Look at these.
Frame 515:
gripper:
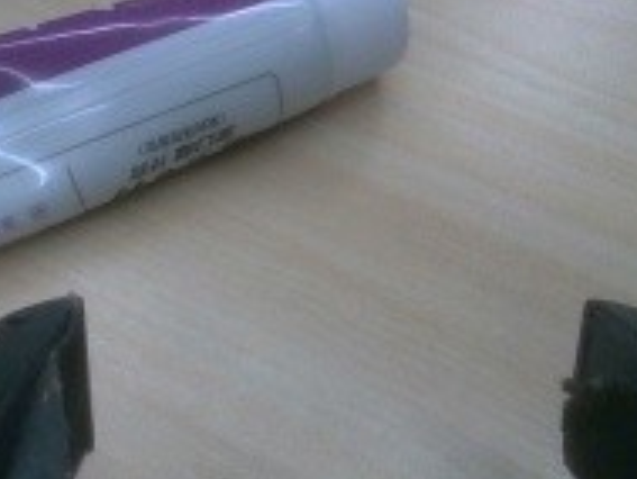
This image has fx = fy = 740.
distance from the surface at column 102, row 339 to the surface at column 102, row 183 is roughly 1.2 in
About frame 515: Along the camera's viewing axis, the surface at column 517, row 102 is 6.8 in out.
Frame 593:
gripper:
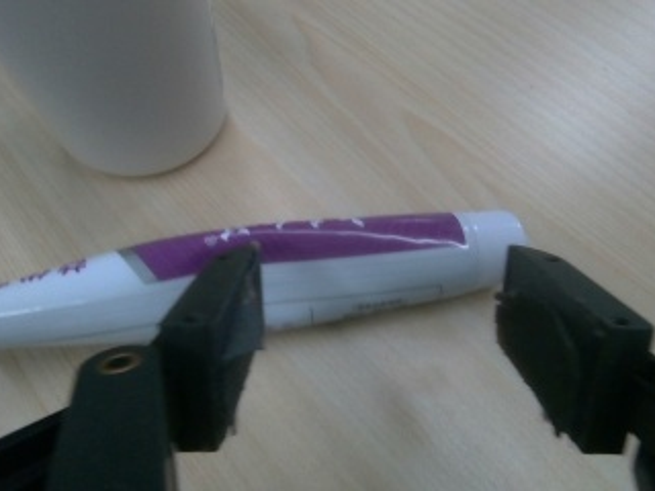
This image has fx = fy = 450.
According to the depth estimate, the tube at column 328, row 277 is 5.6 in from the camera.
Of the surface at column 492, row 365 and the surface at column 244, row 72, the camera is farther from the surface at column 244, row 72.
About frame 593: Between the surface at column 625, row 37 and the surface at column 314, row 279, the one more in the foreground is the surface at column 314, row 279.
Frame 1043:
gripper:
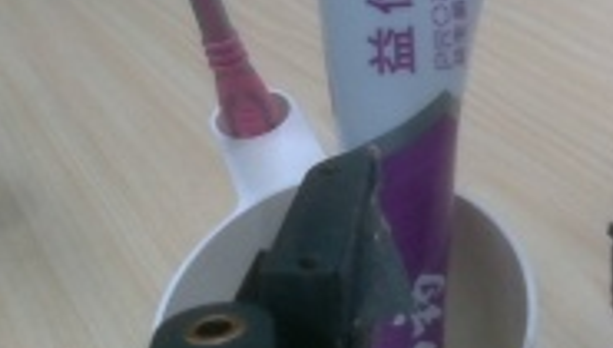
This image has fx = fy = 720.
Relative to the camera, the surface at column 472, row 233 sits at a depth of 6.3 in.
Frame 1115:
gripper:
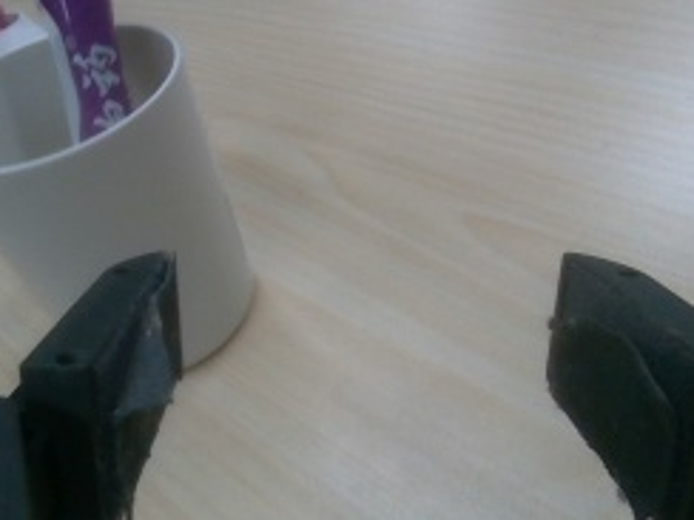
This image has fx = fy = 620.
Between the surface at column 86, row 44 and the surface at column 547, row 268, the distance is 6.5 in.
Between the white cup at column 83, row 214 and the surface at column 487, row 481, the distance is 5.1 in.
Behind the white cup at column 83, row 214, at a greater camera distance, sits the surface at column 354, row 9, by 9.2 in.
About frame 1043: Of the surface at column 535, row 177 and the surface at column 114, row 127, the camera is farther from the surface at column 114, row 127.
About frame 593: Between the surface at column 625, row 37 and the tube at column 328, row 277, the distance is 9.4 in.
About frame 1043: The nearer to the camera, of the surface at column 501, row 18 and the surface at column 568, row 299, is the surface at column 568, row 299.
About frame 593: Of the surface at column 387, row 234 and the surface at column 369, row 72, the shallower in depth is the surface at column 387, row 234.
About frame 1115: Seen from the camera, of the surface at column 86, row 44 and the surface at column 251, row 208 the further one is the surface at column 251, row 208.
